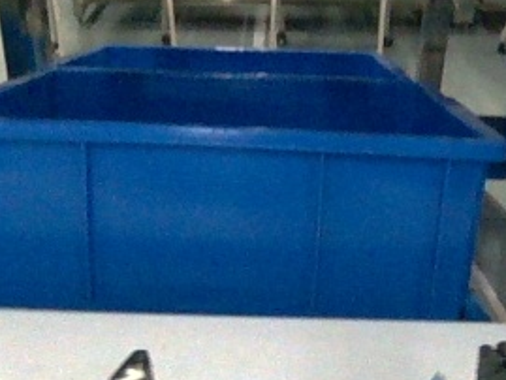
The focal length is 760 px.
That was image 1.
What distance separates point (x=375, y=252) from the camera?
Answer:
around 62.6 cm
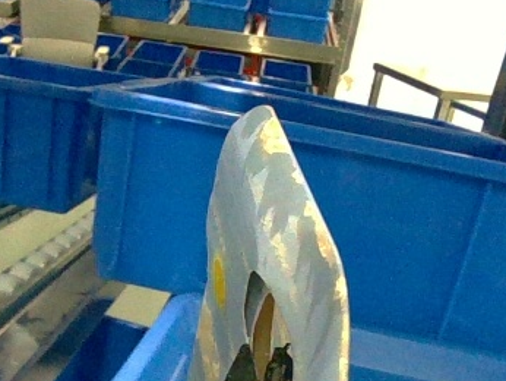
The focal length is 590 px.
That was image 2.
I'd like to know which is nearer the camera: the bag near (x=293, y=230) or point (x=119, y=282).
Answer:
the bag near (x=293, y=230)
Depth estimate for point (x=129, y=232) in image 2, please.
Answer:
around 49.7 cm
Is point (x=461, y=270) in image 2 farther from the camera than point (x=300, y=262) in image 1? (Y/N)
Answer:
N
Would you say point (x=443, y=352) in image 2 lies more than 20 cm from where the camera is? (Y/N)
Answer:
Y
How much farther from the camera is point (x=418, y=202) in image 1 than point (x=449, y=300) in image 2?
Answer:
11.8 cm
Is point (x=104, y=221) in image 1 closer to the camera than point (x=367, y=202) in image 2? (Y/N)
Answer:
N
